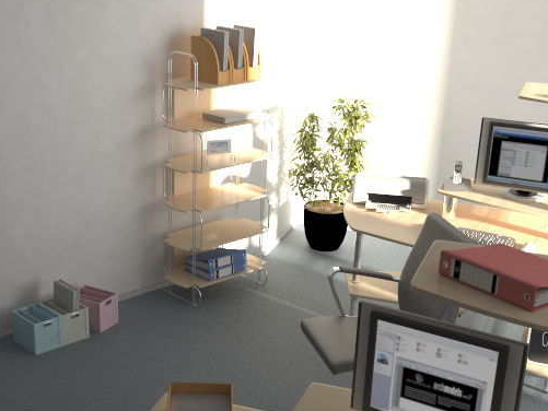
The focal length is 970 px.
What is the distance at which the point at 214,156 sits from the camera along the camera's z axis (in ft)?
20.3

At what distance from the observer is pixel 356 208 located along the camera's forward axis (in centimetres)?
576

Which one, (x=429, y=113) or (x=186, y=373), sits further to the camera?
(x=429, y=113)

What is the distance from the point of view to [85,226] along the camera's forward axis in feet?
19.1

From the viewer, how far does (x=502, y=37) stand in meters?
6.89

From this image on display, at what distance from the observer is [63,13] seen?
5385 mm

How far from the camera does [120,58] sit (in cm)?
573

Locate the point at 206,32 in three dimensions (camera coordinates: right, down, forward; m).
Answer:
(-0.41, -1.03, 5.90)

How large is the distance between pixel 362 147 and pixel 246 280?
4.19ft

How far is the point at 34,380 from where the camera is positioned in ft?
16.7

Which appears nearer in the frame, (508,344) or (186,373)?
(508,344)

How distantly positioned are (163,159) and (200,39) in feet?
2.60

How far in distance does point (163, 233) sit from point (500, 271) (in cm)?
388

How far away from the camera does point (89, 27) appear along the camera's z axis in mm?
5524

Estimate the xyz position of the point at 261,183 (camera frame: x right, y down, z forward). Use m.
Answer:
(-0.08, -0.14, 6.29)

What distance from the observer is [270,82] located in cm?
667

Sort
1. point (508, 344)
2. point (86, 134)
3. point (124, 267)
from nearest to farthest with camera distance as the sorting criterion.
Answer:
point (508, 344) → point (86, 134) → point (124, 267)

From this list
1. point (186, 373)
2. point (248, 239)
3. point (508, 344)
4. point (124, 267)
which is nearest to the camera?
point (508, 344)

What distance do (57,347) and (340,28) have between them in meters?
3.22

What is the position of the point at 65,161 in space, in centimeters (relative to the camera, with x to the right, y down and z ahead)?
(-122, -26, 562)

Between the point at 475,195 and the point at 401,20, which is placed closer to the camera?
the point at 475,195

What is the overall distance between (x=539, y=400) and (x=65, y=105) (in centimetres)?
306

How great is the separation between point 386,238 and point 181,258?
1.64 metres
